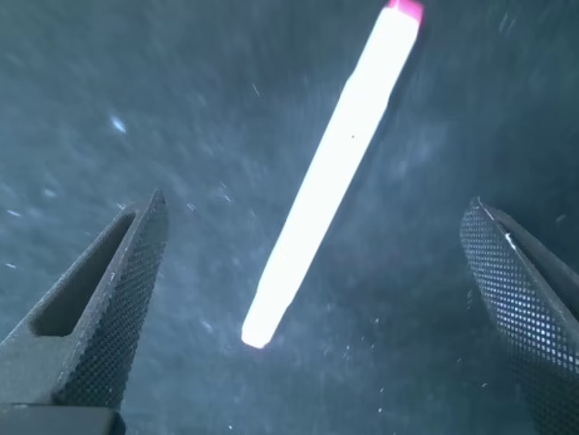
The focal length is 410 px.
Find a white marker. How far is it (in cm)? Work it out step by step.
Pixel: (359, 108)
Edges: (311, 163), (350, 181)
Apparent size = √((350 − 311)² + (181 − 163)²) = 43 px
Actual size ≈ 1.6 cm
Distance = focal length × actual size / apparent size = 410 × 1.6 / 43 = 15.3 cm
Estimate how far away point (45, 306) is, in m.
0.087
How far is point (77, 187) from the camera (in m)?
0.185
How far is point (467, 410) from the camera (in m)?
0.206
